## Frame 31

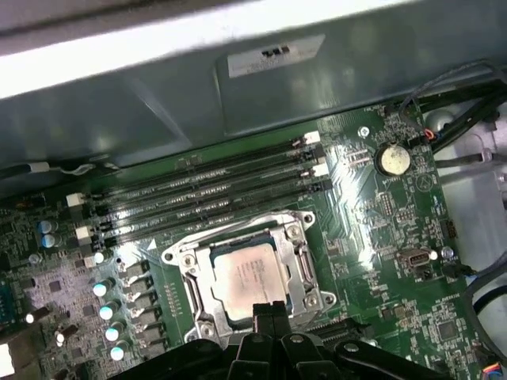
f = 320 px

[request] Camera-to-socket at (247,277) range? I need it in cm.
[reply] approximately 19.8 cm
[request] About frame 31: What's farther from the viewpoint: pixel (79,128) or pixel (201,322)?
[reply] pixel (201,322)
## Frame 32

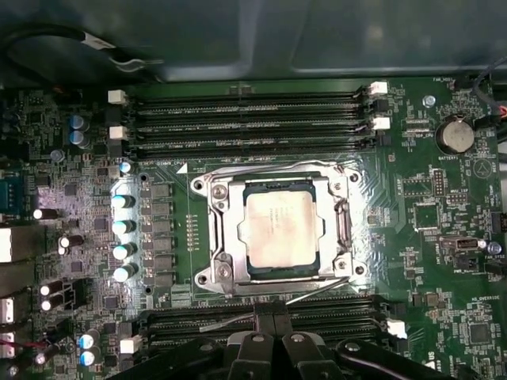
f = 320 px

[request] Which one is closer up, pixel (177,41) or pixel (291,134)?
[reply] pixel (177,41)
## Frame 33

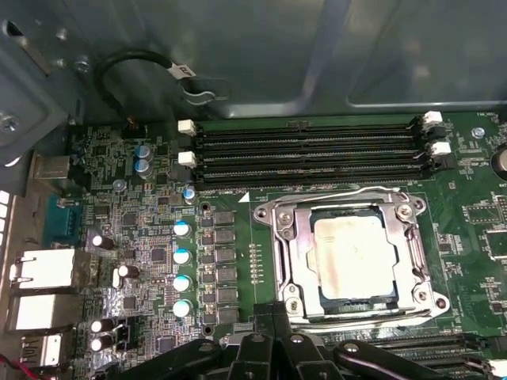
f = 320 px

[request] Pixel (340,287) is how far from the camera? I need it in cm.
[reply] approximately 16.3 cm
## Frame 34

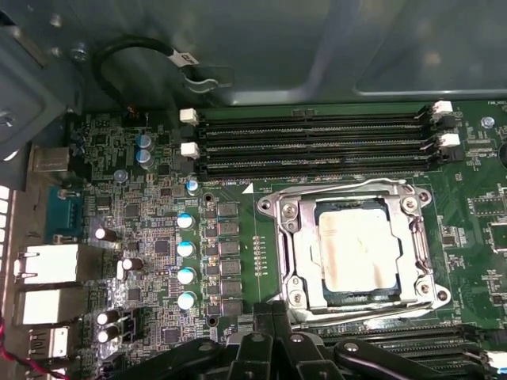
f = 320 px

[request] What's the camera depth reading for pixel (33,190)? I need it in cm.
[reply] approximately 15.1 cm
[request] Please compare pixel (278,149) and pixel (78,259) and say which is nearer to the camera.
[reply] pixel (78,259)
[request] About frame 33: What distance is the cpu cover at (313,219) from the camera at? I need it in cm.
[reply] approximately 17.9 cm
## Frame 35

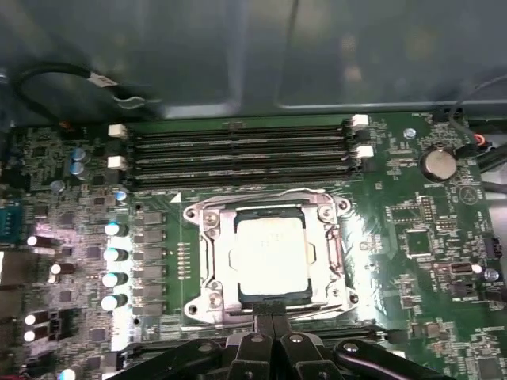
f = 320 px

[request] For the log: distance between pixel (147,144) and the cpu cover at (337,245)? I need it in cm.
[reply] approximately 13.2 cm
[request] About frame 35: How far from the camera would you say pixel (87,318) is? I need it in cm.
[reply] approximately 17.7 cm
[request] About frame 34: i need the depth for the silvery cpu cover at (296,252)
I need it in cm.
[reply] approximately 16.9 cm
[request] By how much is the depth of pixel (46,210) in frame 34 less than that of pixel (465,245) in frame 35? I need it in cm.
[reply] 3.6 cm
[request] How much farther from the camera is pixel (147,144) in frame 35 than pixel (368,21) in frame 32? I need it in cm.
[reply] 5.9 cm
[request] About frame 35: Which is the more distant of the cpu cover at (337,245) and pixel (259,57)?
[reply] the cpu cover at (337,245)
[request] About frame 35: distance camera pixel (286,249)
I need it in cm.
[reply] approximately 18.2 cm
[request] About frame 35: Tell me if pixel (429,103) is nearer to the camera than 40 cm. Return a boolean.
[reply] true
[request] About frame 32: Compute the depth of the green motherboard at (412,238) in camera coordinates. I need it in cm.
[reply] approximately 19.3 cm
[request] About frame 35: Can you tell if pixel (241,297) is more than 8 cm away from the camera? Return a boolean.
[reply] true
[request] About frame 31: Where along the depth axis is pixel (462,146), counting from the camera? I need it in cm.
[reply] approximately 23.4 cm
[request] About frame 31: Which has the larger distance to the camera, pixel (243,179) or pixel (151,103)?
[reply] pixel (243,179)
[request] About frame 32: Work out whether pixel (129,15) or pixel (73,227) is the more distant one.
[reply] pixel (73,227)
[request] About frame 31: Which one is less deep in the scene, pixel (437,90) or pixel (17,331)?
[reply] pixel (17,331)
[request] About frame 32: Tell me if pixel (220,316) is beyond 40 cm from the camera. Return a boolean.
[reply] false
